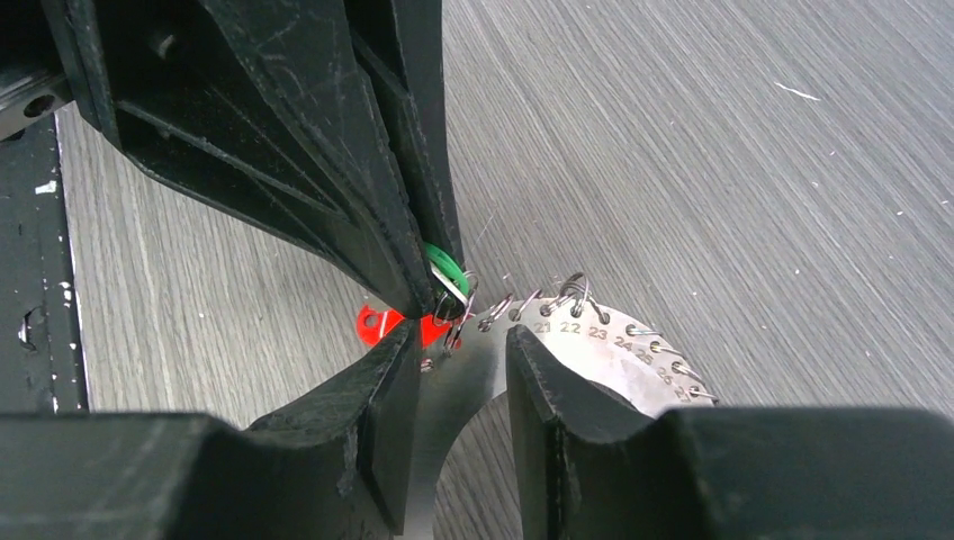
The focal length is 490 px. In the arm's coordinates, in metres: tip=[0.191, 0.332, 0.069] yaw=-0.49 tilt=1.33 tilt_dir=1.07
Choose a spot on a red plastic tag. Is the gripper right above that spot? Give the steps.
Red plastic tag: at (369, 323)
Where the gripper would land: (459, 346)
Offset right in the picture ~ -0.035 m
Offset up in the picture ~ 0.020 m
Picture right, in the arm's axes = (cos(yaw), sin(yaw)) = (cos(-0.49), sin(-0.49)) = (0.882, -0.471)
Picture up, in the arm's axes = (-sin(yaw), cos(yaw)) = (0.471, 0.882)
Move = offset right * picture right + offset up * picture up = -0.035 * (0.882, -0.471) + 0.020 * (0.471, 0.882) = (-0.021, 0.034) m
New position = tip + move = (0.191, 0.332) + (-0.021, 0.034) = (0.170, 0.366) m
Length of the move = sqrt((-0.021)**2 + 0.034**2) = 0.040 m
Lined up (within 0.02 m)? 0.040 >= 0.02, so no
